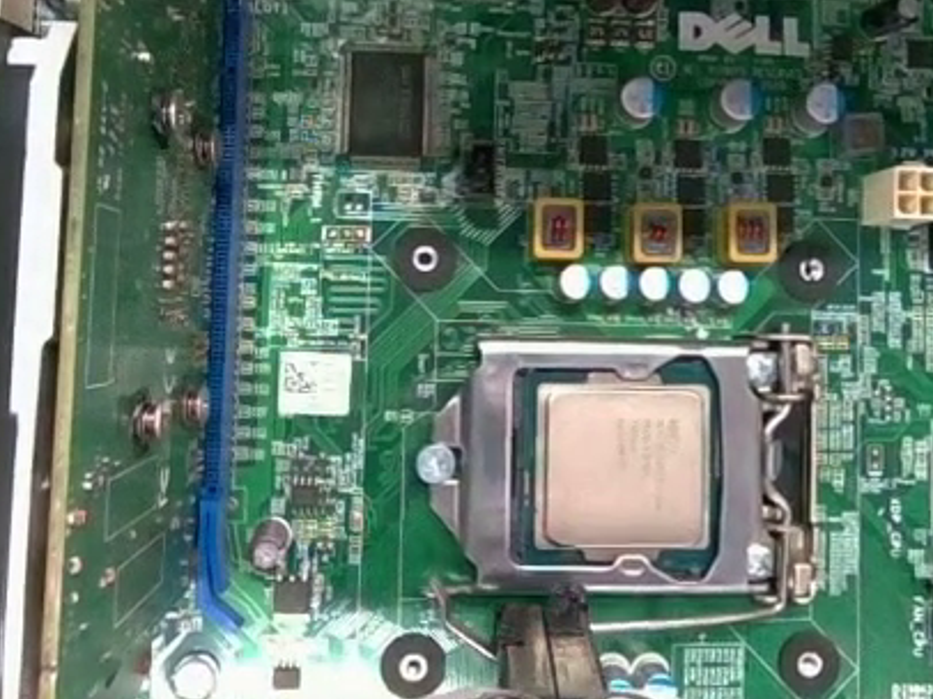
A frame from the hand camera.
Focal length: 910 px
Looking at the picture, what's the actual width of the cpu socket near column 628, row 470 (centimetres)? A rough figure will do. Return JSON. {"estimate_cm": 5}
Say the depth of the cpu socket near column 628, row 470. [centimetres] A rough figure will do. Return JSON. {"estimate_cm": 17}
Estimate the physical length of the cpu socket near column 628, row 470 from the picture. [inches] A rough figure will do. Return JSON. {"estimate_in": 3}
